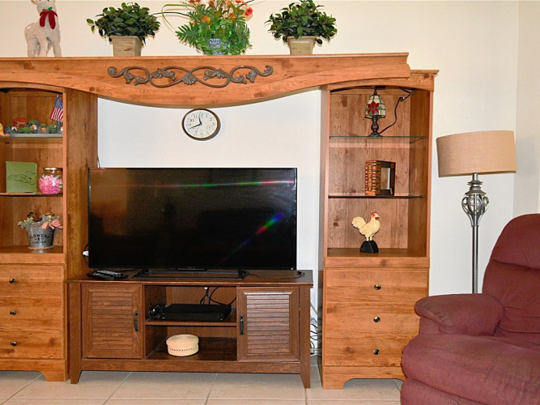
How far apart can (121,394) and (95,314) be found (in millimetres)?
476

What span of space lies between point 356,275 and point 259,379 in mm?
866

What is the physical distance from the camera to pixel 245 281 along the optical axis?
268 cm

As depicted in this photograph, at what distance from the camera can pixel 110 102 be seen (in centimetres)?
320

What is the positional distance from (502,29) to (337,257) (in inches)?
77.5

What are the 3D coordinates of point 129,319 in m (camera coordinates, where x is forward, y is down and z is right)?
(2.71, 0.68, -0.82)

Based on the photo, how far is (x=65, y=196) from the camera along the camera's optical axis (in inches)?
109

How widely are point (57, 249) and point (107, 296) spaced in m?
0.57

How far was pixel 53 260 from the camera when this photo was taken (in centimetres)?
275

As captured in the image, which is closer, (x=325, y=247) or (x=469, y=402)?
(x=469, y=402)

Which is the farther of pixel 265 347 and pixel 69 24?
pixel 69 24

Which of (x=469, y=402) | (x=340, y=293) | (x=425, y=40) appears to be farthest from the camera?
(x=425, y=40)

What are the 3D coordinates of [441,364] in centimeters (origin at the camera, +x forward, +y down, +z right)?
(180, 65, 69)

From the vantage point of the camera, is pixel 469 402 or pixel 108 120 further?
pixel 108 120

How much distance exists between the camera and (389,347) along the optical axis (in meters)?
2.60

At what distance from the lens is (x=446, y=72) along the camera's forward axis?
10.1 ft

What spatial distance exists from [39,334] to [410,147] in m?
2.59

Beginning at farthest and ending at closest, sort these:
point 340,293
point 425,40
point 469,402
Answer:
point 425,40 > point 340,293 > point 469,402

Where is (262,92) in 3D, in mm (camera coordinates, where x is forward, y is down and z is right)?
(2602, -624, -40)

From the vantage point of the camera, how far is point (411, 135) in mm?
3006

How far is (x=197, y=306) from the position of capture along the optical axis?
2.88 m

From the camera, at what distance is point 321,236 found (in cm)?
291

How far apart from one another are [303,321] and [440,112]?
1701 millimetres
